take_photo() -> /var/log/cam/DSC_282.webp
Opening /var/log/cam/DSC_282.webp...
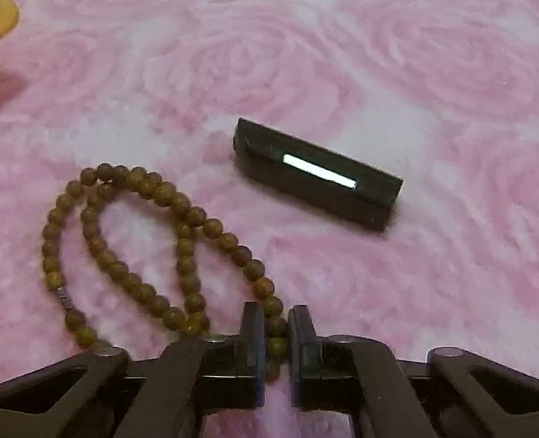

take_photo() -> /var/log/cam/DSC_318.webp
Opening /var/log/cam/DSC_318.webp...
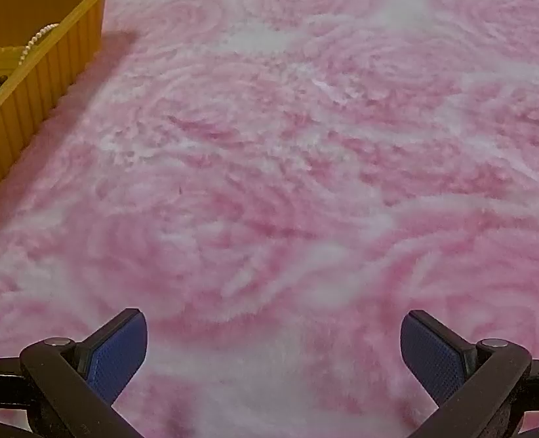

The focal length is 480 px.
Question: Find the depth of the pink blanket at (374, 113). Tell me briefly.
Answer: Approximately 11.1 inches.

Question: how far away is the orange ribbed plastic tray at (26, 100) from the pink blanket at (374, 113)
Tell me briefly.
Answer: roughly 8.5 inches

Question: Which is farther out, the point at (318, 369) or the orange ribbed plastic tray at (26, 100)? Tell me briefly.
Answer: Farther: the orange ribbed plastic tray at (26, 100)

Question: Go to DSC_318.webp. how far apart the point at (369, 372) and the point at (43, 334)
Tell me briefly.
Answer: Approximately 5.7 inches.

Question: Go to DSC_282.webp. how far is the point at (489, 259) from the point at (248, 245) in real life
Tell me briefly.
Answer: Around 3.8 inches.

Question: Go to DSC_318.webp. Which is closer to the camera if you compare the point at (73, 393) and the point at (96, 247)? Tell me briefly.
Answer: It's the point at (73, 393).

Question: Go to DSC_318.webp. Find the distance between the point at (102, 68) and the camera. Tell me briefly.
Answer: Around 13.8 inches.

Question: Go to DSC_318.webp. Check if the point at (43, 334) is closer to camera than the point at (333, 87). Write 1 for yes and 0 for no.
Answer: 1

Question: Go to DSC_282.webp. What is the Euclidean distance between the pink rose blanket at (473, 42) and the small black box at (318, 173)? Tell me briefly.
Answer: roughly 6.8 inches

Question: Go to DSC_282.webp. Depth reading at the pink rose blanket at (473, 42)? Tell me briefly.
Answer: It's roughly 11.0 inches from the lens.

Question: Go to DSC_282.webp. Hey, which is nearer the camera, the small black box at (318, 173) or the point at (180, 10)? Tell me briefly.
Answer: The small black box at (318, 173), by the look of it.

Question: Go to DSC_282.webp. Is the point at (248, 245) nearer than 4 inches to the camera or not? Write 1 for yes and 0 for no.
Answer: 0

